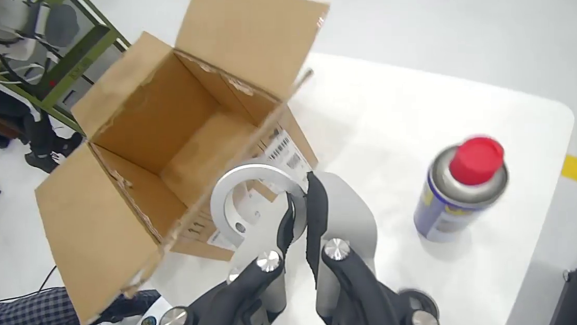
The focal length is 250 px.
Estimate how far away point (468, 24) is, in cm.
130.5
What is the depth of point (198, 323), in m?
0.067
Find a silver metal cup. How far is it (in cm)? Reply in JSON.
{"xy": [223, 192], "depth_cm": 12.4}
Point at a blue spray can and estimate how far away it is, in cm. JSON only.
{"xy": [462, 194], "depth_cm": 20.5}
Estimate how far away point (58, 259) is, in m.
0.316
